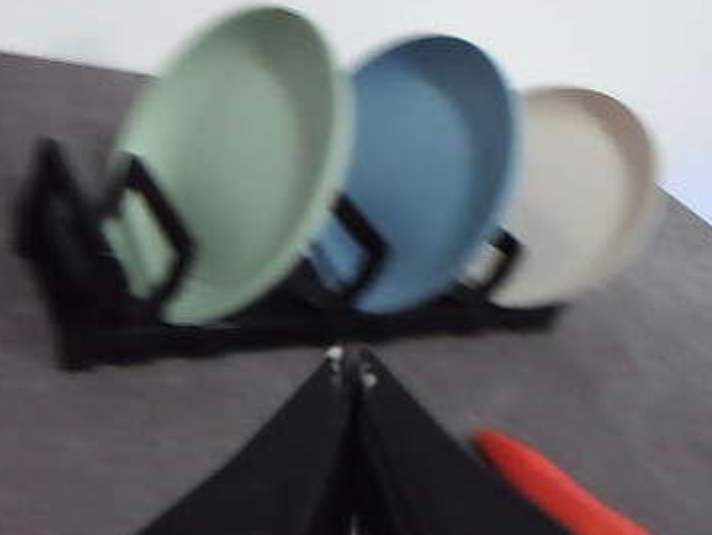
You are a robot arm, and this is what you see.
Fingertips to the rack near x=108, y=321: how far, in millimeters? Just the number.
=> 385
I'd like the distance from the camera to the green plate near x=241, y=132. [millimeters] Just the number.
=> 551
L/R offset to the green plate from the tips, in millimeters?
=> left 67
